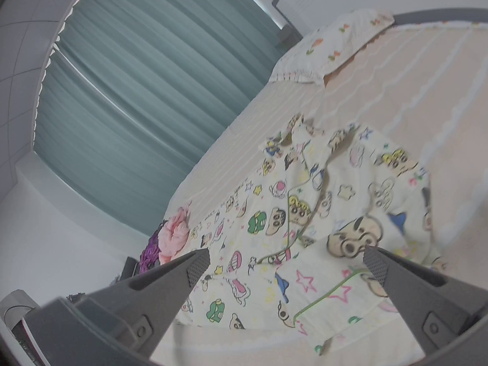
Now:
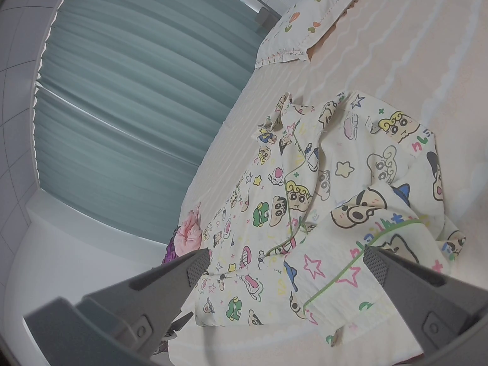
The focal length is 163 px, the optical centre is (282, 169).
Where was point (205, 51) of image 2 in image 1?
[224, 55]
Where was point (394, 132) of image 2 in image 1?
[394, 166]
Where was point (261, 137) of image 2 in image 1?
[268, 149]
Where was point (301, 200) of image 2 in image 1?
[301, 214]
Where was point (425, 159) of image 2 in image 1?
[420, 194]
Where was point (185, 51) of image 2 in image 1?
[204, 50]
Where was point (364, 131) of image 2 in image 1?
[368, 161]
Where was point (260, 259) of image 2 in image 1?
[250, 266]
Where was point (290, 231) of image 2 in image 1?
[286, 242]
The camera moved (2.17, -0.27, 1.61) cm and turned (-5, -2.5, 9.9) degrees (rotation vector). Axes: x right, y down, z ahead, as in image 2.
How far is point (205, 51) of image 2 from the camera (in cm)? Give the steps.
Match in image 1: (224, 55)
Lens distortion: too large to triangulate
Estimated depth ≈ 118.8 cm
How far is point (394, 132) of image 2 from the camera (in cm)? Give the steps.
Match in image 1: (394, 166)
Lens distortion: too large to triangulate
Estimated depth ≈ 15.7 cm
